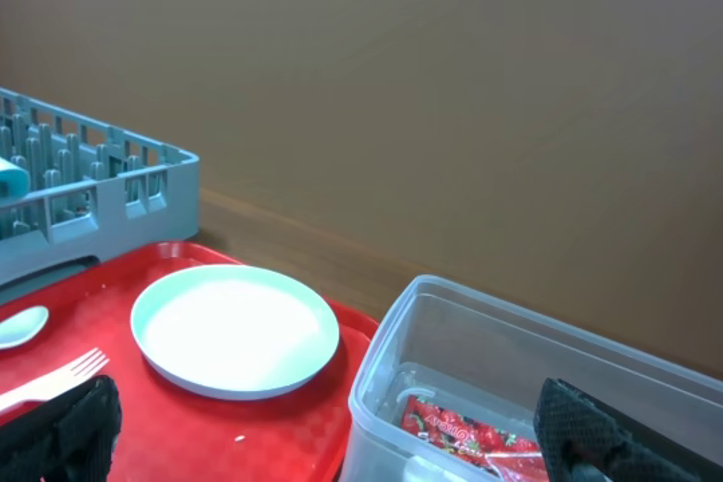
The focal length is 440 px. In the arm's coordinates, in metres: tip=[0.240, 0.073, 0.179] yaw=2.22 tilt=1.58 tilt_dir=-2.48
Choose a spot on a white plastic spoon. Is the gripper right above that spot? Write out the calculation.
White plastic spoon: at (6, 335)
Where the gripper would land: below the picture
Offset right in the picture ≈ -0.218 m
Offset up in the picture ≈ 0.198 m
Picture right, in the arm's axes = (cos(yaw), sin(yaw)) = (cos(2.22), sin(2.22)) = (-0.605, 0.797)
Picture up, in the arm's axes = (-sin(yaw), cos(yaw)) = (-0.797, -0.605)
Move = offset right · picture right + offset up · picture up = -0.218 · (-0.605, 0.797) + 0.198 · (-0.797, -0.605) = (-0.026, -0.294) m
Goal = tip + move = (0.240, 0.073) + (-0.026, -0.294) = (0.214, -0.221) m
Length of the move = √((-0.026)² + (-0.294)²) = 0.295 m
Lined up (within 0.02 m)? 0.295 ≥ 0.02, so no
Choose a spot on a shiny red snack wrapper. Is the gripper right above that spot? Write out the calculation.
Shiny red snack wrapper: at (494, 449)
Where the gripper would land: below the picture
Offset right in the picture ≈ 0.160 m
Offset up in the picture ≈ 0.158 m
Picture right, in the arm's axes = (cos(yaw), sin(yaw)) = (cos(2.22), sin(2.22)) = (-0.605, 0.797)
Picture up, in the arm's axes = (-sin(yaw), cos(yaw)) = (-0.797, -0.605)
Move = offset right · picture right + offset up · picture up = 0.160 · (-0.605, 0.797) + 0.158 · (-0.797, -0.605) = (-0.223, 0.032) m
Goal = tip + move = (0.240, 0.073) + (-0.223, 0.032) = (0.017, 0.105) m
Length of the move = √((-0.223)² + 0.032²) = 0.225 m
Lined up (within 0.02 m)? 0.225 ≥ 0.02, so no
